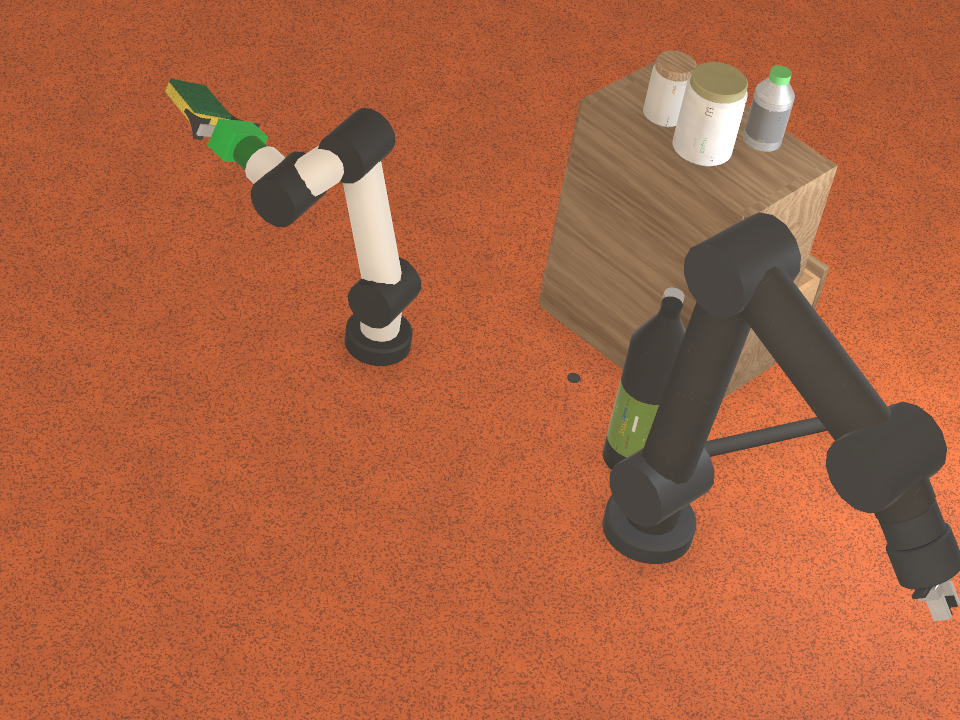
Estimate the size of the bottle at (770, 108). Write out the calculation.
Physical span ≈ 12.7 cm
Opposite edges: (759, 149), (782, 66)
Apparent span = √((782 − 759)² + (149 − 66)²) = 86 px
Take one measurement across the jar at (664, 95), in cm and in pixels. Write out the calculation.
Physical span ≈ 10.9 cm
Opposite edges: (655, 123), (680, 51)
Apparent span = √((680 − 655)² + (123 − 51)²) = 76 px
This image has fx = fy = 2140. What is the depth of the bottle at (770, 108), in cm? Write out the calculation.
Distance = focal length × physical span / apparent span = 2140 × 12.7 / 86 = 316.0 cm
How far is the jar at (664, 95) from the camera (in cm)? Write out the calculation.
Distance = focal length × physical span / apparent span = 2140 × 10.9 / 76 = 306.9 cm
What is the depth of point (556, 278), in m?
3.333
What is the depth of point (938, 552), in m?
2.605
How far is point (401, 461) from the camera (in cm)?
310.9
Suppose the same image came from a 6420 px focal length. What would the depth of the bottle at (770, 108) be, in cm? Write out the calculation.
Distance = focal length × physical span / apparent span = 6420 × 12.7 / 86 = 948.1 cm
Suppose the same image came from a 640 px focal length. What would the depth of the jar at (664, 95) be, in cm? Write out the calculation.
Distance = focal length × physical span / apparent span = 640 × 10.9 / 76 = 91.8 cm
